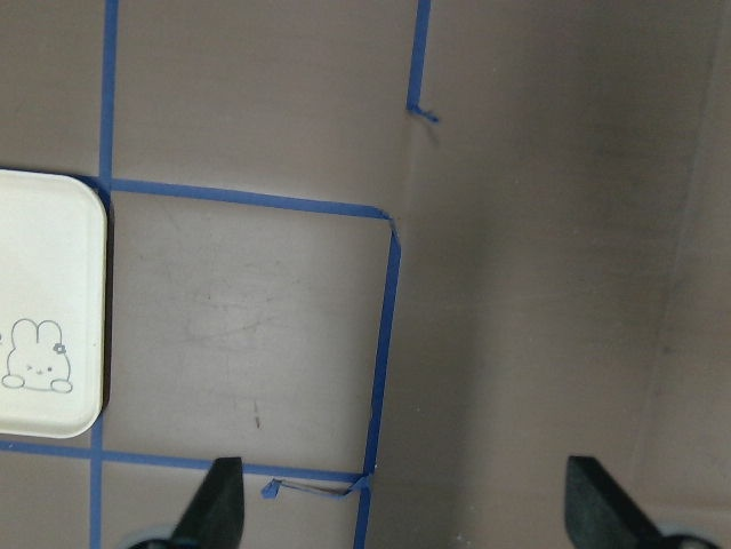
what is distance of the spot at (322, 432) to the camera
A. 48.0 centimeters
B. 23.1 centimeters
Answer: A. 48.0 centimeters
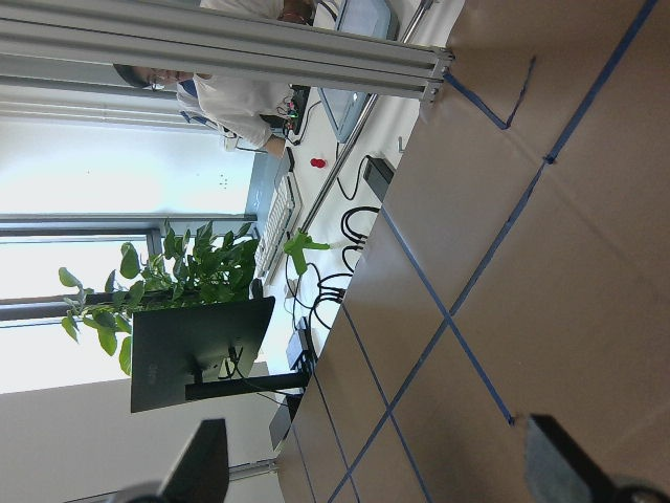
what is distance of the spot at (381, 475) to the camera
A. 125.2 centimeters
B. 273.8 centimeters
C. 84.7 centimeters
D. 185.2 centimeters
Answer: C. 84.7 centimeters
